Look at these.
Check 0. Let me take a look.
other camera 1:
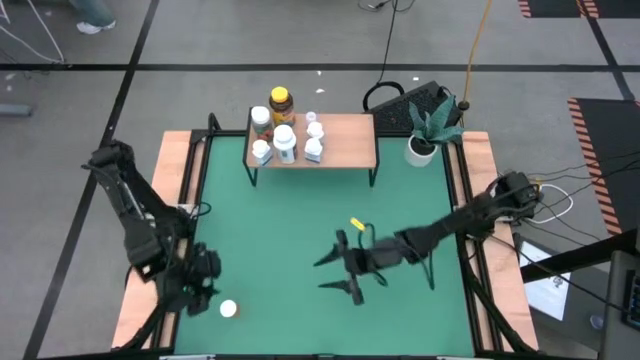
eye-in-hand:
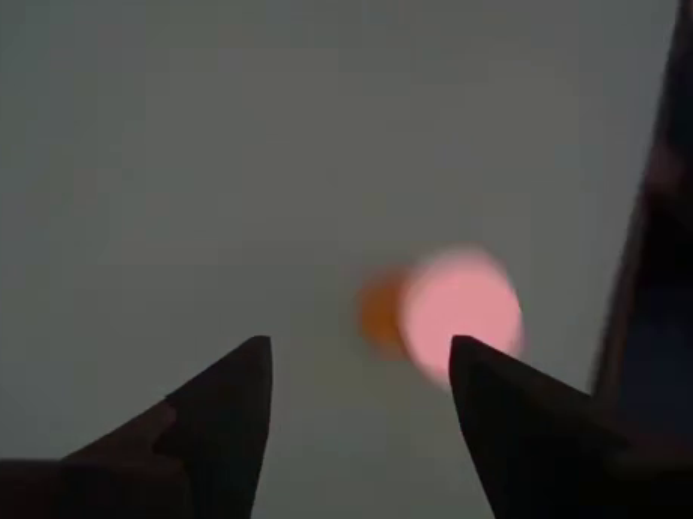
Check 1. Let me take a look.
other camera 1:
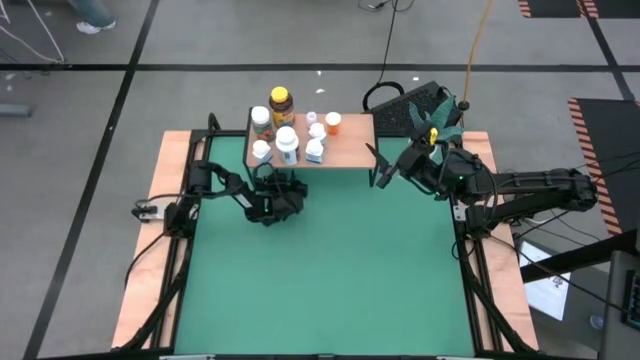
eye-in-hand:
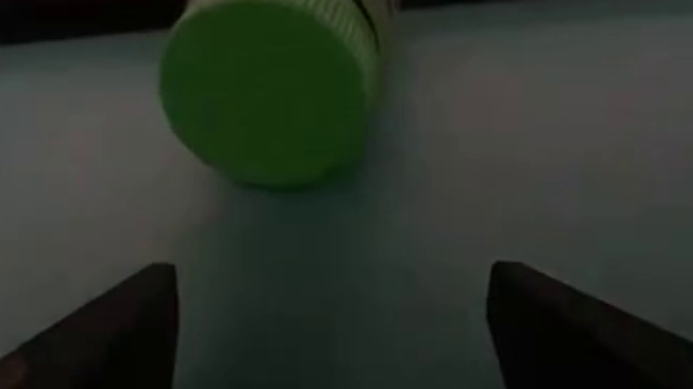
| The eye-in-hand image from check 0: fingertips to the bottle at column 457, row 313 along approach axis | 76 millimeters |
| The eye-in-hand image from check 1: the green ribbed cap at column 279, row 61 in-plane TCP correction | 9 millimeters left; 32 millimeters up |
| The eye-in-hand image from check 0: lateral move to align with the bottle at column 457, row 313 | 43 millimeters right |
